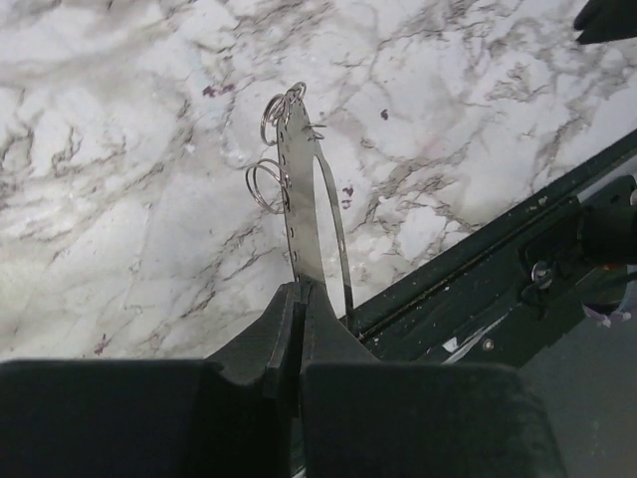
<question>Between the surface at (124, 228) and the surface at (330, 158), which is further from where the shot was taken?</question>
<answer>surface at (330, 158)</answer>
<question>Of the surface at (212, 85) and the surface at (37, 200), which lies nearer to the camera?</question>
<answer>surface at (37, 200)</answer>
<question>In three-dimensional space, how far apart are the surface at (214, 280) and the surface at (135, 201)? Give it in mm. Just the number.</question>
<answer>80</answer>
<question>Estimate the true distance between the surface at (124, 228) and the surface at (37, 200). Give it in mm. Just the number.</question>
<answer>56</answer>
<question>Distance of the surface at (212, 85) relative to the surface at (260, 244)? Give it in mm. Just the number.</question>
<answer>127</answer>
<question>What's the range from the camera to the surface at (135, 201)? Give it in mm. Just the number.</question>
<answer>277</answer>
